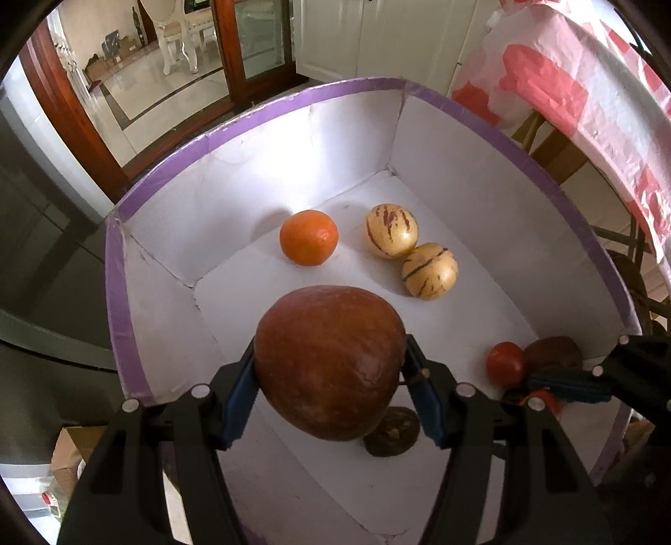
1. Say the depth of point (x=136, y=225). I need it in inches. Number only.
4.7
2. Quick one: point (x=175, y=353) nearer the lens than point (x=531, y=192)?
Yes
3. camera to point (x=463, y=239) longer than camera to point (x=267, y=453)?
Yes
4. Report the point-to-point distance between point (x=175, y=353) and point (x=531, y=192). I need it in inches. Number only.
10.1
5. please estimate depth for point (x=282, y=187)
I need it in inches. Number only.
7.9
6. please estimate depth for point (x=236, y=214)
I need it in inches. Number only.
7.4
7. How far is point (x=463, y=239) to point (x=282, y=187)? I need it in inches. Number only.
6.9
